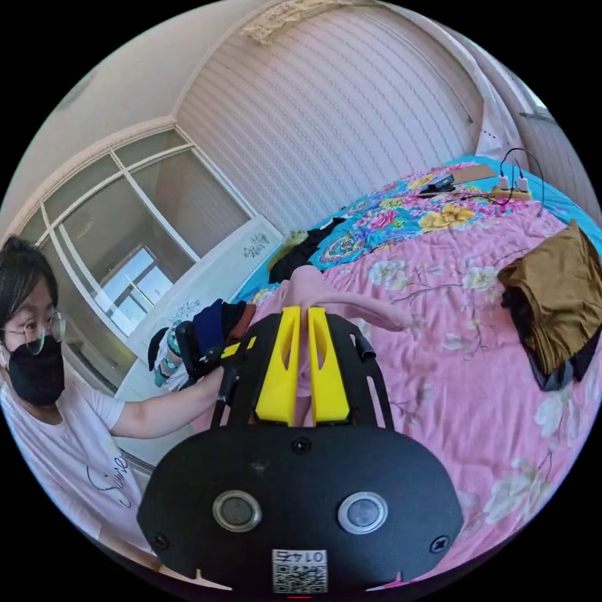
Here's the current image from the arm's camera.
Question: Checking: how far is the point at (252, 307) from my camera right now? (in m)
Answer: Its depth is about 1.05 metres.

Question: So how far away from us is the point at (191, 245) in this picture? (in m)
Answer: Roughly 1.60 metres from the viewpoint.

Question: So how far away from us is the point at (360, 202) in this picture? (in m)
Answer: About 1.44 metres from the camera.

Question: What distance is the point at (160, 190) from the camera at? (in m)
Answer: Its depth is about 1.37 metres.

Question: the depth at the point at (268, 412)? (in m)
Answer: Its depth is about 0.06 metres.

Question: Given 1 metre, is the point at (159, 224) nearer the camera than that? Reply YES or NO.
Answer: NO

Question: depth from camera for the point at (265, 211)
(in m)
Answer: 2.05 metres from the camera.

